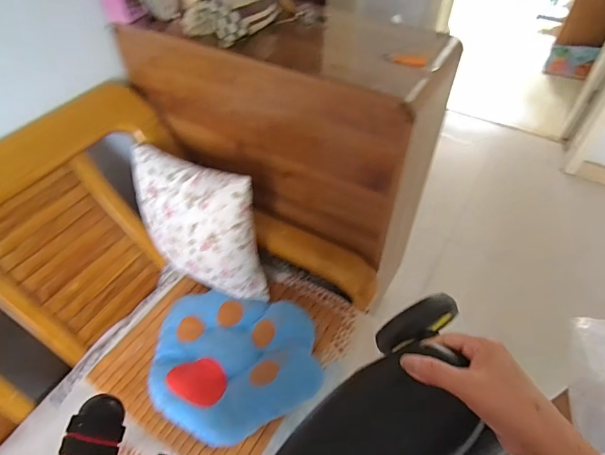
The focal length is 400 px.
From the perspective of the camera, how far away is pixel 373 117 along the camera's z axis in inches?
30.03

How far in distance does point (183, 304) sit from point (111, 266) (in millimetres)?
212

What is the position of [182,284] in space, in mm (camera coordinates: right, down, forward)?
(-335, 159, 1119)

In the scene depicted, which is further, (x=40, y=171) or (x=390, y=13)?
(x=390, y=13)

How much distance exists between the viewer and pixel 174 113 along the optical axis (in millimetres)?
1079

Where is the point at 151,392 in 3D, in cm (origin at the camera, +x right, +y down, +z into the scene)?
(-34.3, 37.4, 90.5)

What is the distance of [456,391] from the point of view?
1.100 feet

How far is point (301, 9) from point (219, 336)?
32.44 inches

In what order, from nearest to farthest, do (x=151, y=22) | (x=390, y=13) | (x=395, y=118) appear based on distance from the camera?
1. (x=395, y=118)
2. (x=151, y=22)
3. (x=390, y=13)

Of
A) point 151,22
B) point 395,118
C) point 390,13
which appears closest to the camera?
point 395,118

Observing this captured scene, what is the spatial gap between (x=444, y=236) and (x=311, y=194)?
3.428 ft

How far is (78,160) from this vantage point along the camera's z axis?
98.9 centimetres

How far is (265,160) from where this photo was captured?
3.379 ft

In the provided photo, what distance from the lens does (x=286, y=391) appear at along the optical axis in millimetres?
867

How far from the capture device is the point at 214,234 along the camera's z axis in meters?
0.912

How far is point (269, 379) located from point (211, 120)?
65.3 cm

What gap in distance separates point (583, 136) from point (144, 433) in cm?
230.2

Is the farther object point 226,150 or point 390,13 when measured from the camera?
point 390,13

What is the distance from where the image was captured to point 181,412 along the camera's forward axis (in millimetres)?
865

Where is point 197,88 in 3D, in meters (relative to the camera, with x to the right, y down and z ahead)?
(-0.258, -0.342, 0.995)

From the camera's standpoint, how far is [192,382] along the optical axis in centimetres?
87.7

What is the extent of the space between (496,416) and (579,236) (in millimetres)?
2130
